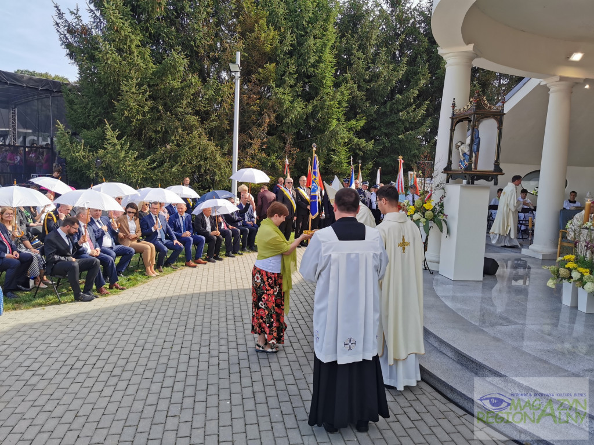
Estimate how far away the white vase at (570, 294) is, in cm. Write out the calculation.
Opposite edges: (570, 282), (569, 307)
Real size ≈ 37.4 cm
Apparent size = sqrt((570 - 569)^2 + (307 - 282)^2) = 25 px
Focal length ≈ 440 px
Distance from the camera = focal length * real size / apparent size = 440 * 37.4 / 25 = 658.2 cm
